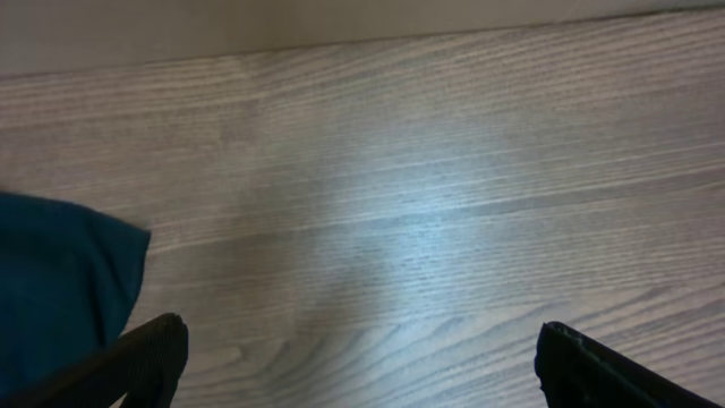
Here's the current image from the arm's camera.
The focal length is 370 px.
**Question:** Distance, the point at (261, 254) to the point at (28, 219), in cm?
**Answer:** 19.0 centimeters.

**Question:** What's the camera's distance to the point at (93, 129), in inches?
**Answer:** 12.5 inches.

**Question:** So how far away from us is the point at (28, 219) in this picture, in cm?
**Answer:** 29.8 centimeters.

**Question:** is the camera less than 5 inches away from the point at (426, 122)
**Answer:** No.

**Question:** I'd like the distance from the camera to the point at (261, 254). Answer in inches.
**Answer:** 12.2 inches.

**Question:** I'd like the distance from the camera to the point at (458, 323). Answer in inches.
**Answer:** 12.2 inches.

